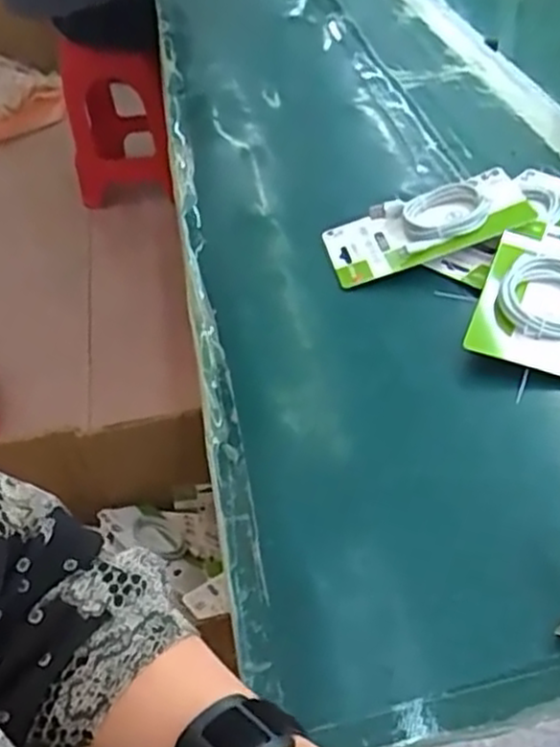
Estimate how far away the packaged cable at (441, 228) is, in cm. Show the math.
Edges: (329, 258), (524, 193)
Actual size ≈ 18.6 cm
Size in pixels = √((524 − 329)² + (258 − 193)²) = 206 px
Focal length ≈ 740 px
Distance from the camera = focal length × actual size / size in pixels = 740 × 18.6 / 206 = 66.8 cm
